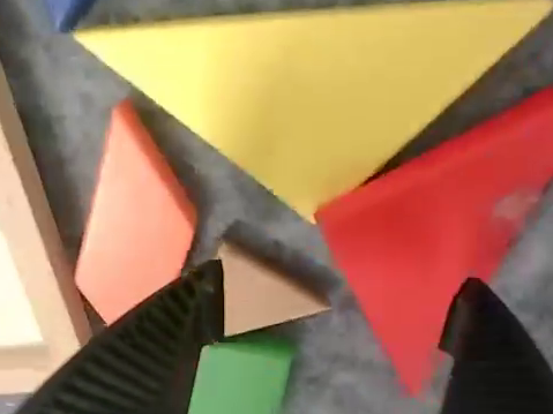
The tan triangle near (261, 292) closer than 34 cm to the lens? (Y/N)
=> Y.
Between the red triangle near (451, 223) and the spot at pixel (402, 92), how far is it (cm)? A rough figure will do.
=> 3 cm.
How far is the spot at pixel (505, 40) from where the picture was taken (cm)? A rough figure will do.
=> 11 cm.
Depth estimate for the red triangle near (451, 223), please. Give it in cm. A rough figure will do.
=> 13 cm.
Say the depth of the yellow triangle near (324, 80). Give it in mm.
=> 115 mm.
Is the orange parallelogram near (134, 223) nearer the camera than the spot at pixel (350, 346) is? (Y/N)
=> Y.
